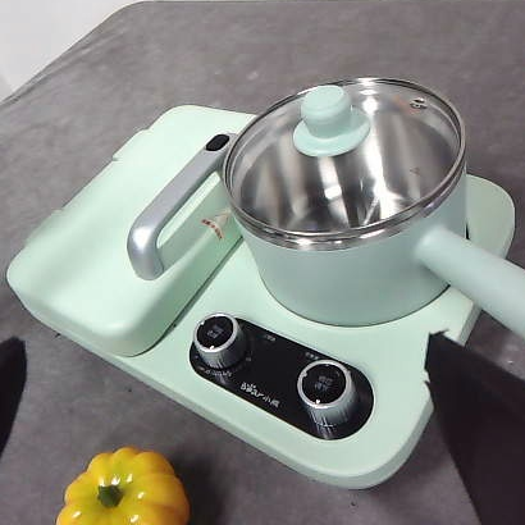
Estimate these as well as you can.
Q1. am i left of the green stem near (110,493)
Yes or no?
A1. No.

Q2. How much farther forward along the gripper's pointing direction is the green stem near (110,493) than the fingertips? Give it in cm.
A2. Estimated 16.7 cm.

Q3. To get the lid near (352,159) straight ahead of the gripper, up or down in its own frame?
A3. It's down.

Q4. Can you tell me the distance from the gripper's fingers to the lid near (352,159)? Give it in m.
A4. Looks like 0.270 m.

